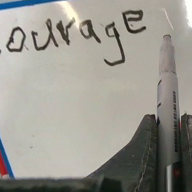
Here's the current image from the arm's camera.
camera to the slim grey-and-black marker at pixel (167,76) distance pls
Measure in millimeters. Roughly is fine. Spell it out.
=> One hundred fifty-three millimetres
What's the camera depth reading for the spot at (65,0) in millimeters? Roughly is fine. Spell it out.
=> Two hundred ninety-four millimetres
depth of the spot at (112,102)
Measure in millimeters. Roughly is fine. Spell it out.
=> Three hundred twelve millimetres
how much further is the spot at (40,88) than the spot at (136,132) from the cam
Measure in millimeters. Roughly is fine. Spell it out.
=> Two hundred twenty-one millimetres
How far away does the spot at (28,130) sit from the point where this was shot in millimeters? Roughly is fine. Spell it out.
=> Three hundred sixty-nine millimetres
